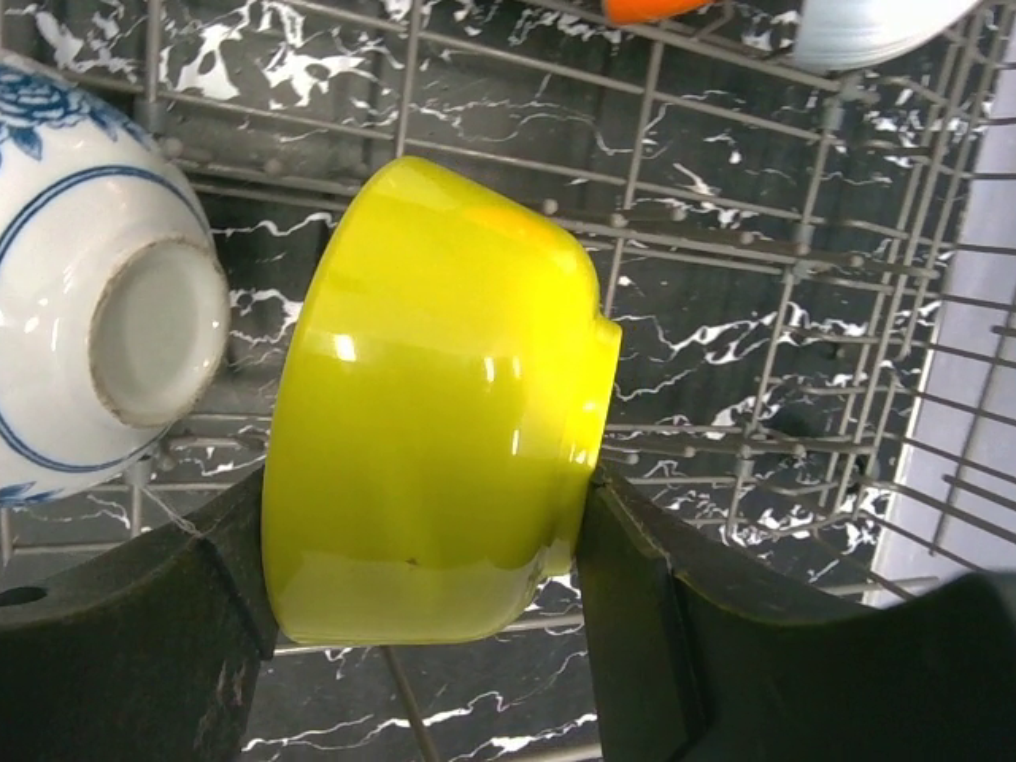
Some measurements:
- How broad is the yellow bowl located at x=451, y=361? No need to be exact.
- I'd put it at 6 centimeters.
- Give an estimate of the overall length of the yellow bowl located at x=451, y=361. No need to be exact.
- close to 9 centimeters
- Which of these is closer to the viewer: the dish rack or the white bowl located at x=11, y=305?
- Going with the white bowl.
